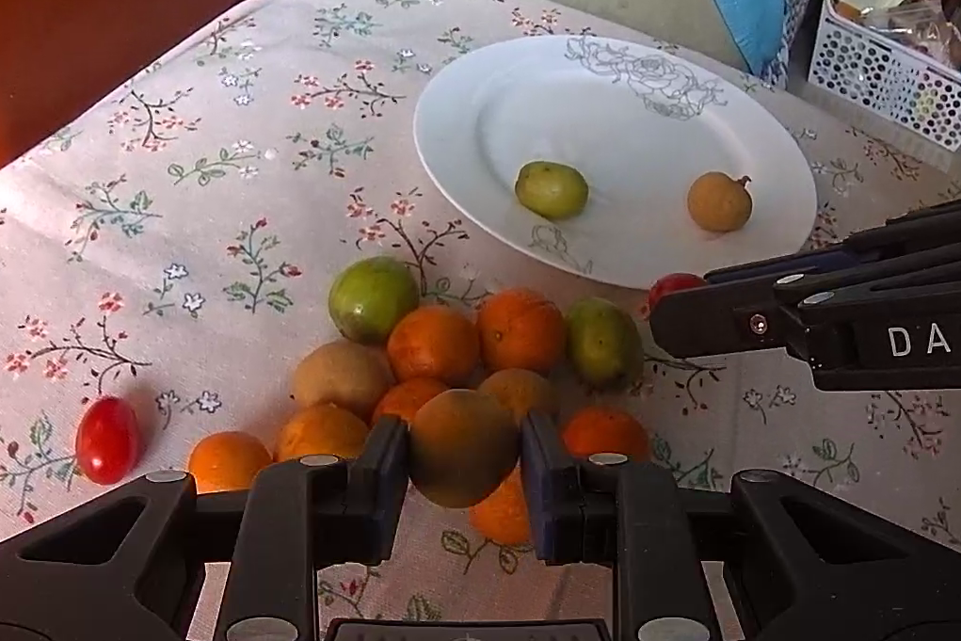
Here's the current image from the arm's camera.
Q: Would an on-camera flash light the green fruit at pixel x=372, y=292 less strongly than the brown fruit at pixel x=466, y=440? Return JSON.
A: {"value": "yes"}
Q: Swinging the camera to the right, is the white plate at pixel x=638, y=118 lost from view earlier or later than the middle of the current shot? Return JSON.
A: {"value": "later"}
